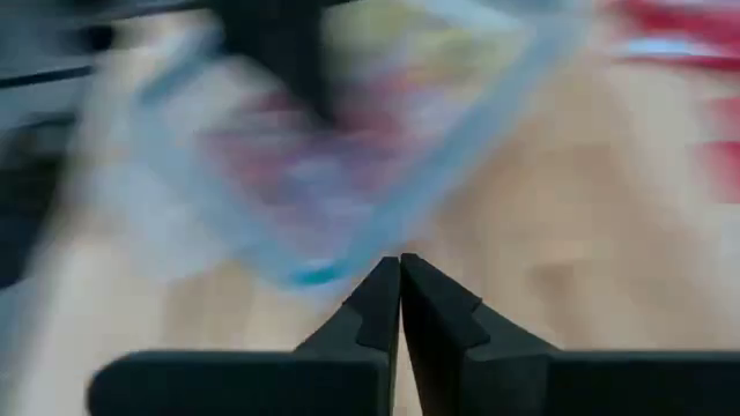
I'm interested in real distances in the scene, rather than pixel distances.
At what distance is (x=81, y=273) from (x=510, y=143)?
332mm

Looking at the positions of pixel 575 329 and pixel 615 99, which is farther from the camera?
pixel 615 99

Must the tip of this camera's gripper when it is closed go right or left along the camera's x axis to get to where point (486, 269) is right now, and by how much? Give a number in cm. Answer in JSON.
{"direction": "right", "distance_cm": 6.1}

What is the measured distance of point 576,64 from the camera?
0.300 meters

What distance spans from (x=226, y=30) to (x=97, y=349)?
22.2 cm

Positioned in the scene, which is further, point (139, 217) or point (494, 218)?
point (139, 217)

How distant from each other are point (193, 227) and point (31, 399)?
0.473 ft

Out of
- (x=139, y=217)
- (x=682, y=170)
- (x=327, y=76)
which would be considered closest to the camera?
(x=327, y=76)

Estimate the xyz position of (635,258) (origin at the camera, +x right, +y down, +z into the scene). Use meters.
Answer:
(0.157, 0.029, 0.218)

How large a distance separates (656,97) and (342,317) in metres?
0.315

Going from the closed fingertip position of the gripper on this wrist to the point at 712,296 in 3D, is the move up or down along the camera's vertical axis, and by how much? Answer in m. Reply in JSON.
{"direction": "down", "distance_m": 0.029}

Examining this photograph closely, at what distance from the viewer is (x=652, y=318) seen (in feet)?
0.658

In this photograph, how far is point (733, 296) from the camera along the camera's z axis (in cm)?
20.0

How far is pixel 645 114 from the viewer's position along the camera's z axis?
0.872ft

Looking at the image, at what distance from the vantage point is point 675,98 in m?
0.269

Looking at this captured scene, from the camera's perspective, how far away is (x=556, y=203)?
9.57 inches

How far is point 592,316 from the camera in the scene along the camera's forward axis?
20.6 centimetres

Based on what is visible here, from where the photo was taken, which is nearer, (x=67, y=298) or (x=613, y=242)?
(x=613, y=242)

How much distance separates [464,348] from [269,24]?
0.165 m

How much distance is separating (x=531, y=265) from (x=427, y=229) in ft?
0.220

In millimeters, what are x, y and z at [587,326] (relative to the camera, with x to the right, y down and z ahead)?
(120, 65, 204)

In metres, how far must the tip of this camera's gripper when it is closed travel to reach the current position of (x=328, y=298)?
0.137

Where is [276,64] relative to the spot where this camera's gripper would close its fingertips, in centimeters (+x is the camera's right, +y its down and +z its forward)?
(-5.5, -8.8, 7.2)

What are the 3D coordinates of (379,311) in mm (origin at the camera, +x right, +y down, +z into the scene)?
(2, 19, 69)

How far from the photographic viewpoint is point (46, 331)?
26.0 cm

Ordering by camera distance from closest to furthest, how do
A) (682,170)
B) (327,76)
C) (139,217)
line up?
(327,76), (682,170), (139,217)

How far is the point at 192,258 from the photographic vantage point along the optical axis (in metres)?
0.267
